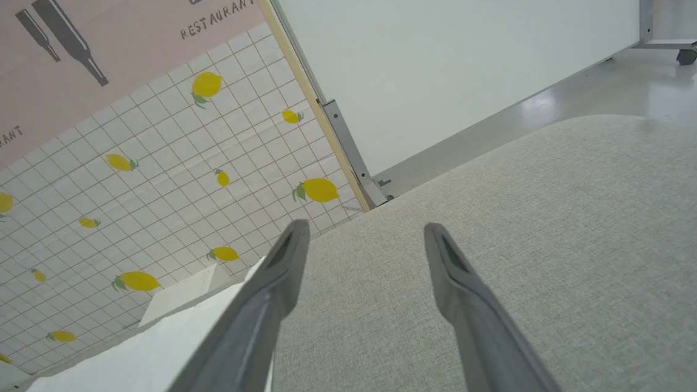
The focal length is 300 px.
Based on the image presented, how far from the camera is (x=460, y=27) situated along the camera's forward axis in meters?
0.889

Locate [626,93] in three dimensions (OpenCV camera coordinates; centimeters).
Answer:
(87.9, -32.7, 89.3)

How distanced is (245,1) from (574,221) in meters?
0.701

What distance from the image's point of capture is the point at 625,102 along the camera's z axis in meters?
0.860

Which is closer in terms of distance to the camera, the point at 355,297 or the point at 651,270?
the point at 651,270

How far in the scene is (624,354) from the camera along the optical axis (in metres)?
0.132

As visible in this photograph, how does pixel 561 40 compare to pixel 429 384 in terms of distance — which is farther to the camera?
pixel 561 40

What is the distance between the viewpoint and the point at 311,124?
2.453 feet

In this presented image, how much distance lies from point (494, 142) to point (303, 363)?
37.46 inches

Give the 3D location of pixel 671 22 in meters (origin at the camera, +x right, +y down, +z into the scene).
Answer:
(1.148, -0.621, 0.969)

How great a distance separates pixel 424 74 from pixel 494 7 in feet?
0.924

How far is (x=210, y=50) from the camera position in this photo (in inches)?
25.48

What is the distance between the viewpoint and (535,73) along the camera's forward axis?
0.994 metres

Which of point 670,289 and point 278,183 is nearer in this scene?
point 670,289

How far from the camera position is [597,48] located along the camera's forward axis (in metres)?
0.993

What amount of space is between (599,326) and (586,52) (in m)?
1.233

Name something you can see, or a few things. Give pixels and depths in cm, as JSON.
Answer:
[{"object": "plain white partition", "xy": [454, 58], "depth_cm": 92.6}, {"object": "lemon-printed tiled wall panel", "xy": [150, 185], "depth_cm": 74.7}]

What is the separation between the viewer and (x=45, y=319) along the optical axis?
86.0cm
